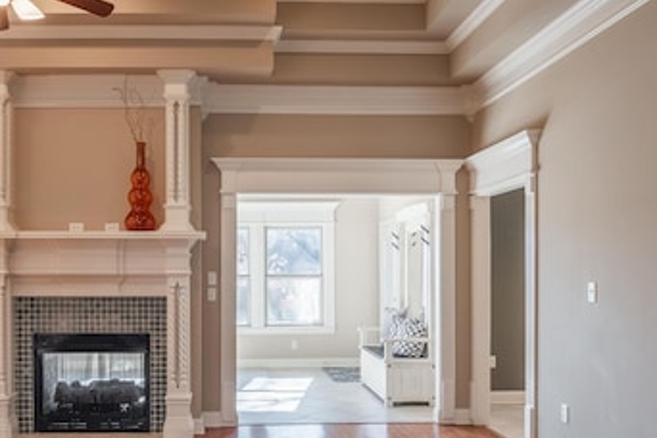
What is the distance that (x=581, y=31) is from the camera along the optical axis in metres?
4.49

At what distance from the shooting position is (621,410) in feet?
12.9

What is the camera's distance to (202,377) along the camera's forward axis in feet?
18.4

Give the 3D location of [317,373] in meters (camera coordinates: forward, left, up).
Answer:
(9.23, 0.16, -2.13)

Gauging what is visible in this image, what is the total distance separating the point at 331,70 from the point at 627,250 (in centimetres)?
279

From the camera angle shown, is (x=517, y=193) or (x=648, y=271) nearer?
(x=648, y=271)

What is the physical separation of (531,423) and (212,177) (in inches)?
125

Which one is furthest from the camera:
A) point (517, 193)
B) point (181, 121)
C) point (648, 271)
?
point (517, 193)

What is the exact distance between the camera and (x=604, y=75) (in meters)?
4.26

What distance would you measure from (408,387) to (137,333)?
2873mm

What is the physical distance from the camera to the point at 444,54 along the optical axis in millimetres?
5961

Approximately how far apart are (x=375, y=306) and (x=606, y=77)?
6.46 meters

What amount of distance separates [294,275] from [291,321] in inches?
27.4

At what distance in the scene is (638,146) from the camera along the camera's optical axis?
3903mm

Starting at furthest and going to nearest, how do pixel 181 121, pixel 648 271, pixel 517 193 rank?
1. pixel 517 193
2. pixel 181 121
3. pixel 648 271

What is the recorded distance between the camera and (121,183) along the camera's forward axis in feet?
17.8

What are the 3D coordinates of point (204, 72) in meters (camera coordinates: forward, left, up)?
(5.37, 0.98, 1.14)

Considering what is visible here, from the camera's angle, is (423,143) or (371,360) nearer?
(423,143)

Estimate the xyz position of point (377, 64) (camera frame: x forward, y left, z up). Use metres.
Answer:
(5.84, -0.38, 1.26)

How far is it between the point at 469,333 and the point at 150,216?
9.79 ft

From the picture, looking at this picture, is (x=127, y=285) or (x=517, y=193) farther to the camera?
(x=517, y=193)

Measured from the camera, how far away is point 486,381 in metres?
6.16

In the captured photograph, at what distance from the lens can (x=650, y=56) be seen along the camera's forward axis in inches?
151
